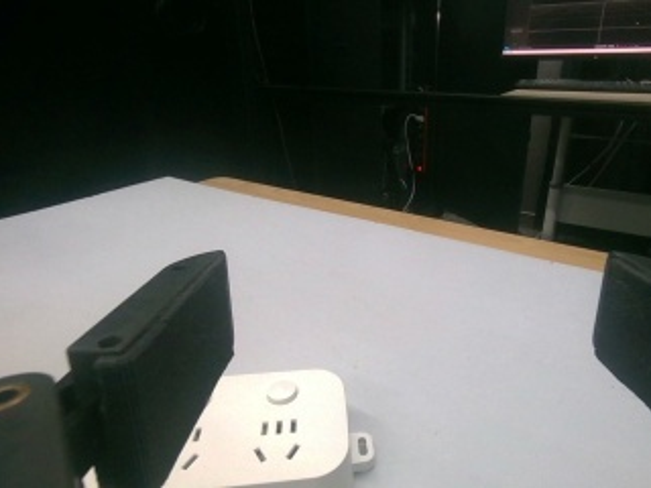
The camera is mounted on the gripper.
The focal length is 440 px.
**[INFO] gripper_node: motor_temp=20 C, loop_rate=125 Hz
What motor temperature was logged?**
The logged motor temperature was 20 C.

**I want the depth gap: how far behind the point at column 112, row 53 is the point at column 336, row 76? (Unit: m) Return JSON.**
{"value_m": 0.47}

**Which one is closer up, the point at column 39, row 188 or the spot at column 283, row 393? Return JSON.**
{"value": "spot at column 283, row 393"}

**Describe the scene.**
A white power strip lies on a pale table surface with a wood-coloured edge, between two black gripper fingers. The background is dark, with part of a lit screen at the upper right and a white cable plugged in near a small red light.

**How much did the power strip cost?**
I can't tell the power strip's price from the photo.

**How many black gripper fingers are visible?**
Two

**Who's closer to the camera, the point at column 523, row 269 or the point at column 100, row 47? Return JSON.**
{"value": "point at column 523, row 269"}

